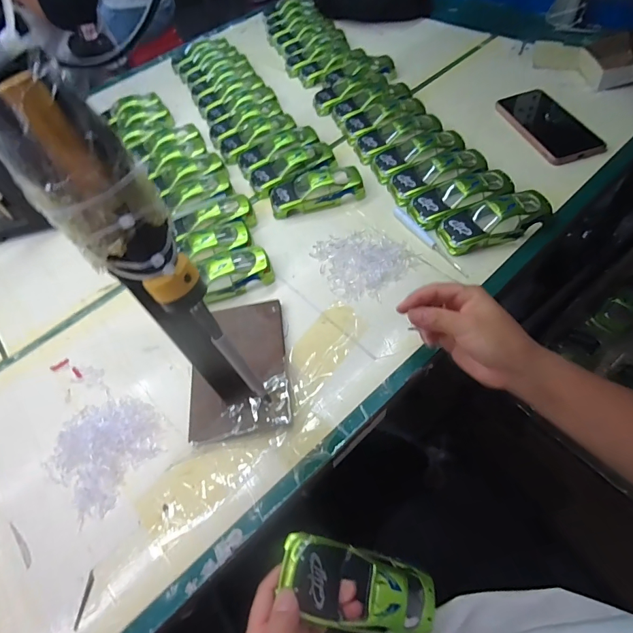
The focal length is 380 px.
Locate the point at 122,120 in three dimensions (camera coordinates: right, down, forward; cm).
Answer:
(-33.3, -33.7, 66.4)

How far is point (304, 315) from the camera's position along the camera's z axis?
1.450ft

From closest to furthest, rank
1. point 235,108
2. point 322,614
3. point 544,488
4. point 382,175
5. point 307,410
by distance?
point 322,614 < point 307,410 < point 382,175 < point 235,108 < point 544,488

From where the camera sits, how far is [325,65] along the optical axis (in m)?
0.686

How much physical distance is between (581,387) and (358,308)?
220 mm

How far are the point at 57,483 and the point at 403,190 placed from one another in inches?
19.82

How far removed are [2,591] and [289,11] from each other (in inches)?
40.61

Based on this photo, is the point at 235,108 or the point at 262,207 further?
the point at 235,108

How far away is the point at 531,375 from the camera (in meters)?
0.311

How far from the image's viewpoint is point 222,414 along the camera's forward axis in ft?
1.244

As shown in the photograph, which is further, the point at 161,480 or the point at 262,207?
the point at 262,207

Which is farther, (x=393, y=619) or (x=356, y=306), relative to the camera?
(x=356, y=306)

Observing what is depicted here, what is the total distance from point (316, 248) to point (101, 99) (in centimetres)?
61.5

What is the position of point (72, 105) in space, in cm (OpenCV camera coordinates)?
(-9.8, -8.5, 15.6)

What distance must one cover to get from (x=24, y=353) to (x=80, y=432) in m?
0.151

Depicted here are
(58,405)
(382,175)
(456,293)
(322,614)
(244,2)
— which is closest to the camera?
(322,614)

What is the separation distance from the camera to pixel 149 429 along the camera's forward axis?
0.387 m

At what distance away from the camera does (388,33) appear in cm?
75.9

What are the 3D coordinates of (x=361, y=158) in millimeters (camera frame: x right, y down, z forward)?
(65, -231, 566)

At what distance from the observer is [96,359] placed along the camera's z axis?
44.4cm

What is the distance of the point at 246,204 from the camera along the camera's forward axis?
50.8 cm

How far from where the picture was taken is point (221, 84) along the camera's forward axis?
69.4 centimetres

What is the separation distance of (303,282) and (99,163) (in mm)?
313
